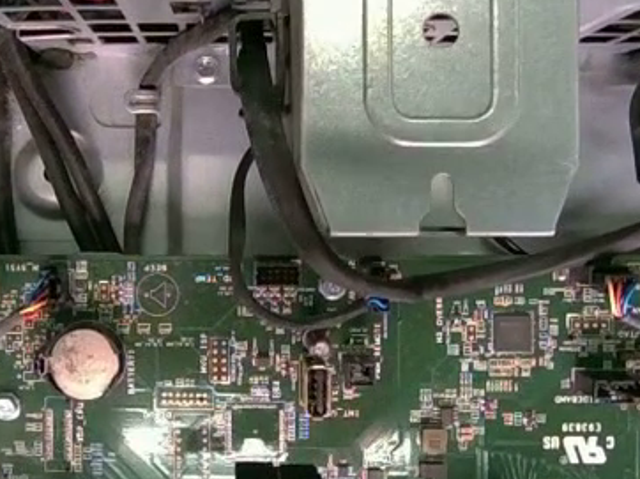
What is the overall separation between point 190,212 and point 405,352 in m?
0.076

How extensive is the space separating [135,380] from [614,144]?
162mm

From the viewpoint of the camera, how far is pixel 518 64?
12.5cm

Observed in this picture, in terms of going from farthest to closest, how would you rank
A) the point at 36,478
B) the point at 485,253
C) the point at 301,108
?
the point at 485,253, the point at 36,478, the point at 301,108

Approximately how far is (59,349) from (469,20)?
0.138 meters

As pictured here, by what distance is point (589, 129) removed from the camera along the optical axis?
0.227 m

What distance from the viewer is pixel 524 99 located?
4.92 inches

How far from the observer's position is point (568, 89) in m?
0.126

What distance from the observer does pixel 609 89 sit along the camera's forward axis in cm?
22.8

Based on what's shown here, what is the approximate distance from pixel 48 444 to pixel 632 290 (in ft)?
0.542

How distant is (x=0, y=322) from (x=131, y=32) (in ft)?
0.284

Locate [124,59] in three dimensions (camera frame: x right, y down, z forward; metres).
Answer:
(-0.061, -0.057, 0.211)

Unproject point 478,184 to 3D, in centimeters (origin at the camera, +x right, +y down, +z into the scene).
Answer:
(2.7, -1.0, 12.5)

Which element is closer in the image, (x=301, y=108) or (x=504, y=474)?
(x=301, y=108)

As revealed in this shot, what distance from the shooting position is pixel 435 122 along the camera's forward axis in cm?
12.3

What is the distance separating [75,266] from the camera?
19.6cm

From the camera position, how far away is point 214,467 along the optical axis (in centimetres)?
20.4

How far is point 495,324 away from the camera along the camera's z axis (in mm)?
211

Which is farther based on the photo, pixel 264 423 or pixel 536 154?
pixel 264 423

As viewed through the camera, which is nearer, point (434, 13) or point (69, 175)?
point (434, 13)

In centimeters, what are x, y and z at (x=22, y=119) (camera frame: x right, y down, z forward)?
(-9.3, -3.7, 20.6)

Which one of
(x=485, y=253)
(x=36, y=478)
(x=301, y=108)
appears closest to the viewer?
(x=301, y=108)

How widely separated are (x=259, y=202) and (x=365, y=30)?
0.101 meters
